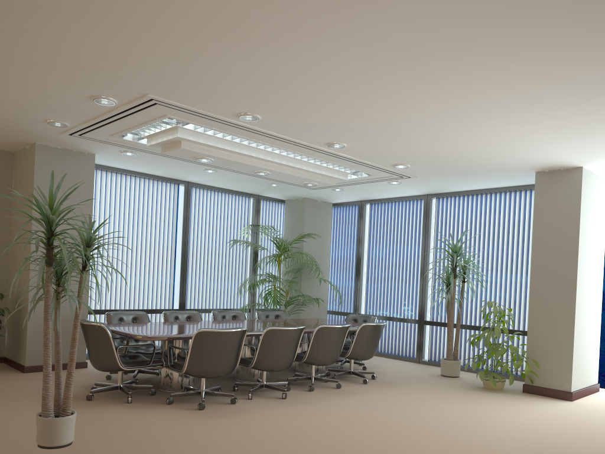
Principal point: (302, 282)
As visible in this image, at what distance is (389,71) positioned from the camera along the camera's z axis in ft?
13.2

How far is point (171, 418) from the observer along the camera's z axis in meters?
5.06

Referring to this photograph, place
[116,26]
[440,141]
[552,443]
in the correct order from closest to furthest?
[116,26] < [552,443] < [440,141]

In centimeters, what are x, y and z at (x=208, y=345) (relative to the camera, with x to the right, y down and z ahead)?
(-97, 65, 539)

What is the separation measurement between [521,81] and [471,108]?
27.2 inches

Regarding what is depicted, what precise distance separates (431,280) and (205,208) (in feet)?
14.2

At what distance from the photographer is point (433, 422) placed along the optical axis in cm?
538

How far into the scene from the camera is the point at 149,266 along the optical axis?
8873 mm

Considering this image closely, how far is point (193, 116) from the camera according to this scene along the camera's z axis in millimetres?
5343

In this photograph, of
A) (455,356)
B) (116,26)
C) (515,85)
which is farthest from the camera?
(455,356)

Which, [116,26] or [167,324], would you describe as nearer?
[116,26]

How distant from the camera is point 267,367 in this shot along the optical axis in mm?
6023

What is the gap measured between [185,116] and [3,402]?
3488 mm

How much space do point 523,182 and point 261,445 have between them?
5908 millimetres

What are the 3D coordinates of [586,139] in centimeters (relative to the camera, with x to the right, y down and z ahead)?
(301, -152, 553)

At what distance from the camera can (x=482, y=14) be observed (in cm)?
311

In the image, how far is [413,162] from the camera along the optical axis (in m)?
6.95

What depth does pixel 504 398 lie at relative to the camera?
671 centimetres

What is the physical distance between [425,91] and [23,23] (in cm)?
305

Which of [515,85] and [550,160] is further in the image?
[550,160]

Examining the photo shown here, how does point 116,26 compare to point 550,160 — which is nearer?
point 116,26

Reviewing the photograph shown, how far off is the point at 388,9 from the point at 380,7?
0.16 ft

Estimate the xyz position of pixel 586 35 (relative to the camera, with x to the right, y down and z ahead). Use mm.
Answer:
(1804, -1566, 3310)
